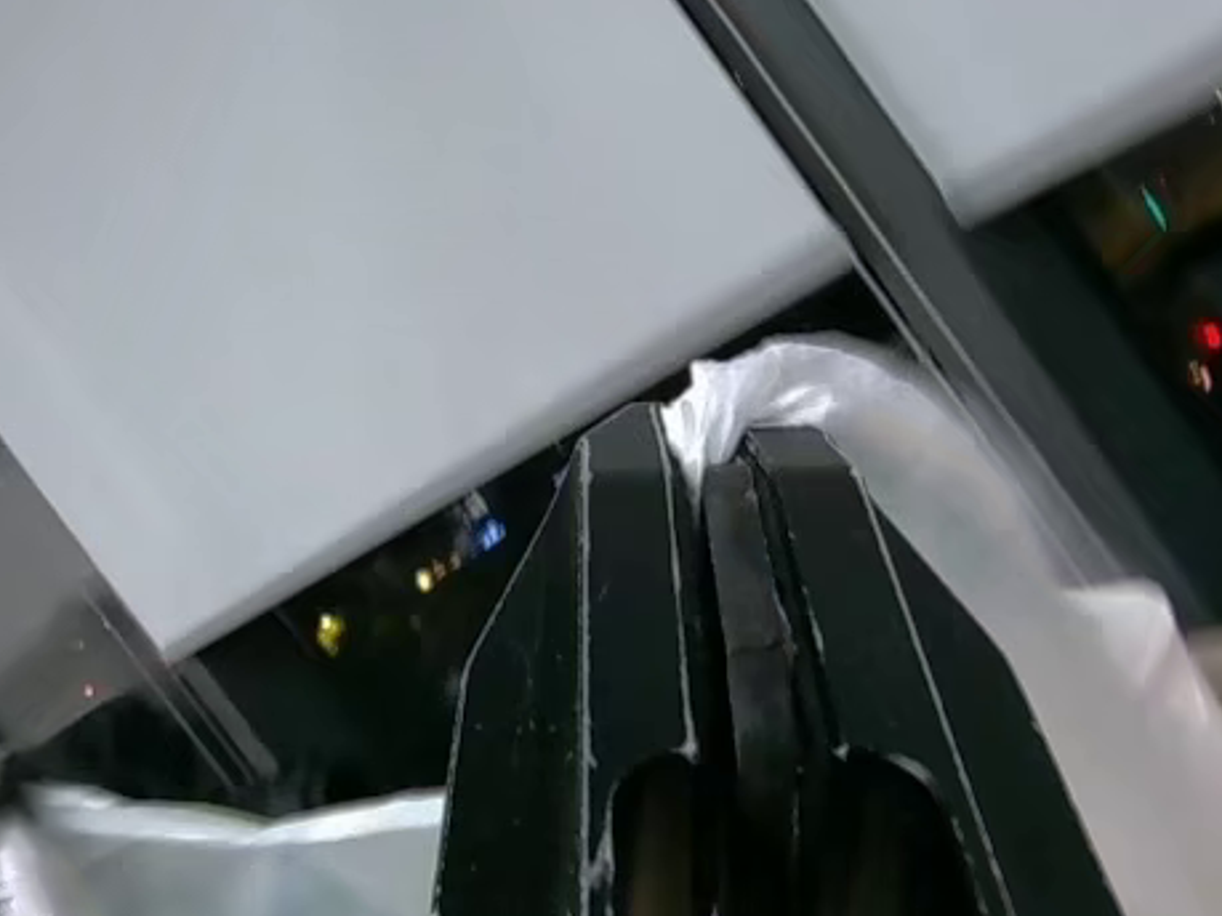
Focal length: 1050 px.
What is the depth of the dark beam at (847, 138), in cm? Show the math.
Physical size: about 6.8 cm
Edge pixels: (800, 172), (886, 112)
Size in pixels = sqrt((886 - 800)^2 + (172 - 112)^2) = 105 px
Distance from the camera = focal length * physical size / size in pixels = 1050 * 6.8 / 105 = 68.0 cm
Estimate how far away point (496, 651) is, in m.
0.069
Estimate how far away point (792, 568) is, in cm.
7.3
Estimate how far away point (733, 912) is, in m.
0.064
